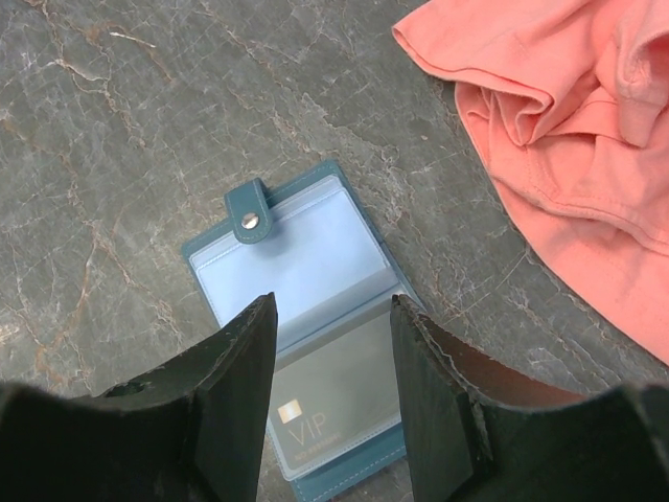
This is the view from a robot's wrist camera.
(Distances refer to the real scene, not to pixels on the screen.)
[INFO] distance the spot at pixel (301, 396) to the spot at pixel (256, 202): 4.1 inches.
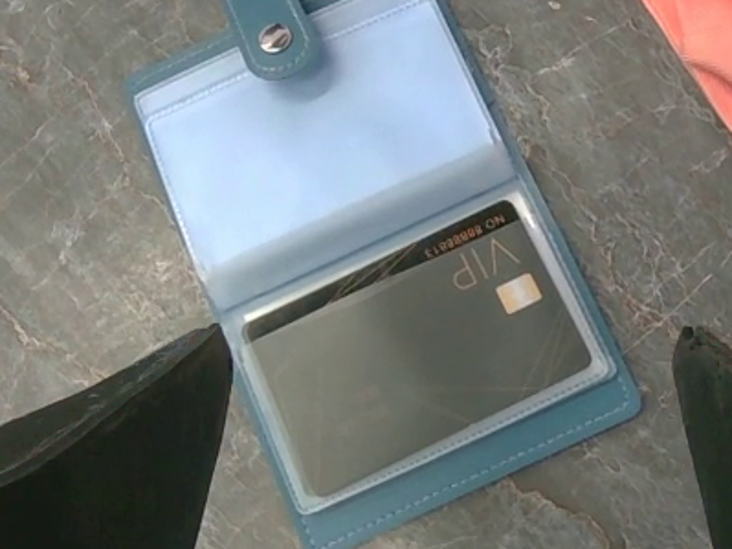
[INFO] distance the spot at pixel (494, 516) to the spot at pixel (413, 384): 1.7 inches.
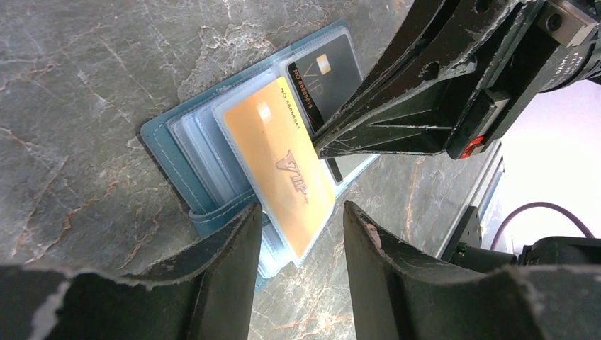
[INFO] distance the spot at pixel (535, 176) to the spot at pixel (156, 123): 25.7 inches.
